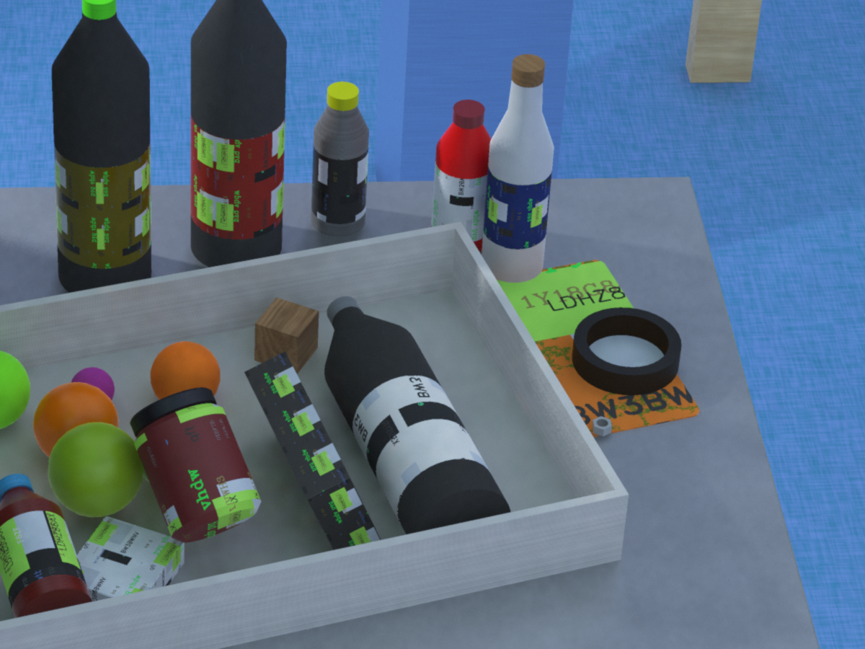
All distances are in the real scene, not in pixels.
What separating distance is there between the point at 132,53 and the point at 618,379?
529 mm

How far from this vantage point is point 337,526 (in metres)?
2.553

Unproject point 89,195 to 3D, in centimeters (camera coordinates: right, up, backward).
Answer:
(-31.2, 11.8, -276.9)

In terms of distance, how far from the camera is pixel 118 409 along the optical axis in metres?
2.722

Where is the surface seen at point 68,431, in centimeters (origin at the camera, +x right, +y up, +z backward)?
(-30.8, -9.0, -256.8)

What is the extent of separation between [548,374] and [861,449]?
1434 mm

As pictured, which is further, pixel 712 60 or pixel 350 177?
pixel 712 60

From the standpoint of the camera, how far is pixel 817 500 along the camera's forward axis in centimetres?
394.4

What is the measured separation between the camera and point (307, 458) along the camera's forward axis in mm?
2552

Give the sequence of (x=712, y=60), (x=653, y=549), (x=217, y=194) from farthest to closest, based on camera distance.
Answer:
1. (x=712, y=60)
2. (x=217, y=194)
3. (x=653, y=549)

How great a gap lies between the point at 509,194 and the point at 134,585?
568 mm

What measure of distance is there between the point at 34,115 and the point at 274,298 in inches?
70.99

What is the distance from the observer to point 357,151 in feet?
9.475

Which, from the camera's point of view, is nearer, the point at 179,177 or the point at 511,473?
the point at 511,473

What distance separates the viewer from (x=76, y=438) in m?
2.551

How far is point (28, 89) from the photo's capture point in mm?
4585

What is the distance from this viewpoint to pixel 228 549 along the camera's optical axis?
101.78 inches
